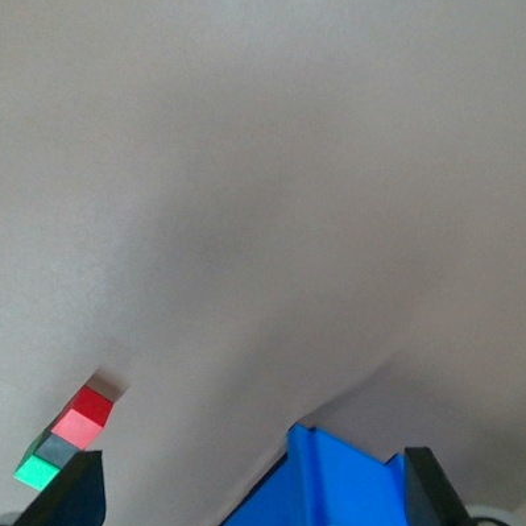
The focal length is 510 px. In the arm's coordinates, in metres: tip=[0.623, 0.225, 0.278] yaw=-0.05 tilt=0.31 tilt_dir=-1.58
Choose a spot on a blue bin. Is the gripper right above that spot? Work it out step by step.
Blue bin: at (324, 522)
Where the gripper would land: (265, 200)
Gap right in the image: about 0.042 m
Gap up in the image: about -0.228 m
Image right, in the arm's axes = (cos(yaw), sin(yaw)) = (cos(-0.05), sin(-0.05)) = (0.999, -0.050)
Image up, in the arm's axes = (-sin(yaw), cos(yaw)) = (0.050, 0.999)
Move = gap right * image right + gap up * image up = 0.042 * (0.999, -0.050) + (-0.228) * (0.050, 0.999) = (0.031, -0.230) m
Target = tip + move = (0.623, 0.225) + (0.031, -0.230) = (0.654, -0.005) m
Distance to move = sqrt(0.031^2 + (-0.230)^2) = 0.232 m
Lined up (within 0.02 m)? 0.232 >= 0.02, so no
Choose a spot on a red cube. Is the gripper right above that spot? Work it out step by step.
Red cube: at (83, 417)
Where the gripper would land: (265, 200)
Gap right in the image: about -0.169 m
Gap up in the image: about -0.187 m
Image right, in the arm's axes = (cos(yaw), sin(yaw)) = (cos(-0.05), sin(-0.05)) = (0.999, -0.050)
Image up, in the arm's axes = (-sin(yaw), cos(yaw)) = (0.050, 0.999)
Move = gap right * image right + gap up * image up = -0.169 * (0.999, -0.050) + (-0.187) * (0.050, 0.999) = (-0.178, -0.178) m
Target = tip + move = (0.623, 0.225) + (-0.178, -0.178) = (0.445, 0.047) m
Distance to move = sqrt((-0.178)^2 + (-0.178)^2) = 0.252 m
Lined up (within 0.02 m)? 0.252 >= 0.02, so no
